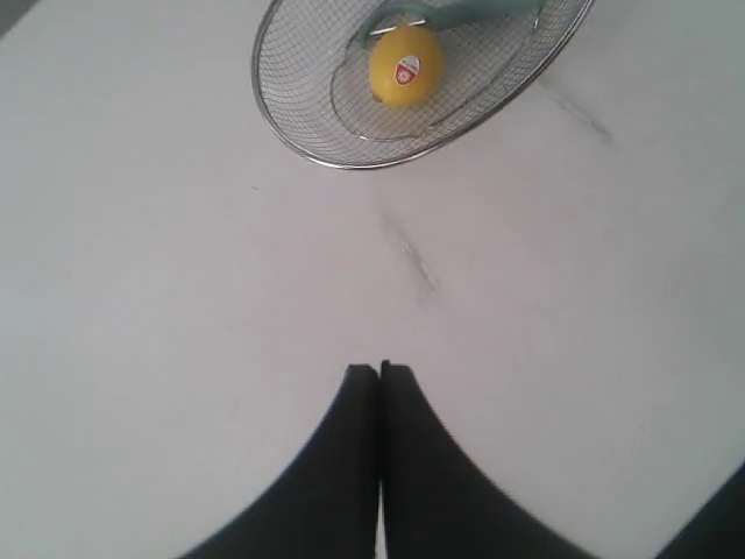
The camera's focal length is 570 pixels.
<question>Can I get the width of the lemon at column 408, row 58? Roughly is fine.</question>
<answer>Roughly 6 cm.</answer>
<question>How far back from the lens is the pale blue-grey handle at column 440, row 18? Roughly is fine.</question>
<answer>Roughly 48 cm.</answer>
